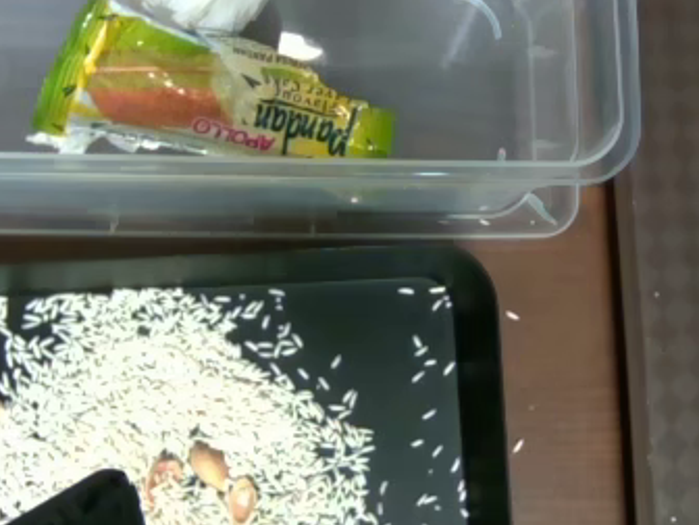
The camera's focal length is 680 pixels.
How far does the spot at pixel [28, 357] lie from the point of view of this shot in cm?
29.2
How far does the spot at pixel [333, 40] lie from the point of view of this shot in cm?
31.5
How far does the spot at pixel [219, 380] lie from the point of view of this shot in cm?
29.3
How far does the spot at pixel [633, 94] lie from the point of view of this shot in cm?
20.9
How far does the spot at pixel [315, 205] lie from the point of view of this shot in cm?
28.8
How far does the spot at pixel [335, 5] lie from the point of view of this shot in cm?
31.6
